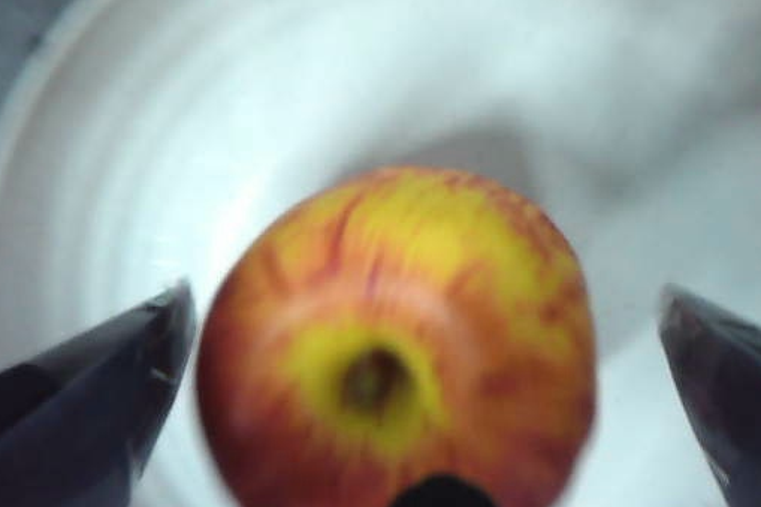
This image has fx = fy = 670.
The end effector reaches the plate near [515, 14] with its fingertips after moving 18 millimetres right, 52 millimetres up and 34 millimetres forward.
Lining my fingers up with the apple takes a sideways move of 5 millimetres left.
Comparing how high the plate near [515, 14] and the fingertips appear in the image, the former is higher.
